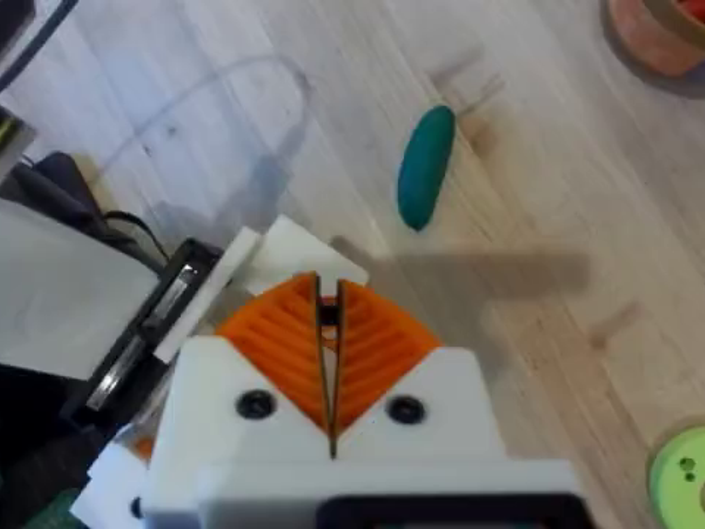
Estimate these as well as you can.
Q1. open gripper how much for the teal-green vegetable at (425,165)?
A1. I'd say 3.2 cm.

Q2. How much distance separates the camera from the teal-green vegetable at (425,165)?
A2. 38.3 cm from the camera.

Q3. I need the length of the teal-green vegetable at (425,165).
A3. Roughly 8.9 cm at its longest.

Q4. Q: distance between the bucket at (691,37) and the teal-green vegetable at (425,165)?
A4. Roughly 17.0 cm.

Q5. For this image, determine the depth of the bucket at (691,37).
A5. Around 31.1 cm.

